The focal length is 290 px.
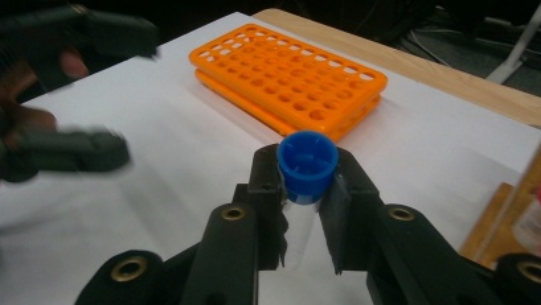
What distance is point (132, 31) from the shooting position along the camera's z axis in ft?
0.610

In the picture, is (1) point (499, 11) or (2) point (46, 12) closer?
(2) point (46, 12)

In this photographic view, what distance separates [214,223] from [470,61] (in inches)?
72.69

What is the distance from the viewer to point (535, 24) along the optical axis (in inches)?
48.25

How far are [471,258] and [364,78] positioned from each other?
0.223 m

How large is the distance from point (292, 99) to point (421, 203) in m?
0.164

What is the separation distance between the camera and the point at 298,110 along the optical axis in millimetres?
310

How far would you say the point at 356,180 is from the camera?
0.267 feet

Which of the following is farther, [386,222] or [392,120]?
[392,120]

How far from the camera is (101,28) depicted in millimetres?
184

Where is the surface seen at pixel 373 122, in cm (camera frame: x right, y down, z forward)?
(12.5, -3.7, 34.6)

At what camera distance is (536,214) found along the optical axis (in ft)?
0.446

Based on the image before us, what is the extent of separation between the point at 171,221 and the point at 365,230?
23.8 cm

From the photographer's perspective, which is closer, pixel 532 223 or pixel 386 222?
pixel 386 222

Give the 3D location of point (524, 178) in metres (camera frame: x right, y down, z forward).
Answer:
(0.162, 0.017, 0.181)

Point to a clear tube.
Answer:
(307,169)

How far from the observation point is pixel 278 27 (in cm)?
57.9

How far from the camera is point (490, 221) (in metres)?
0.235
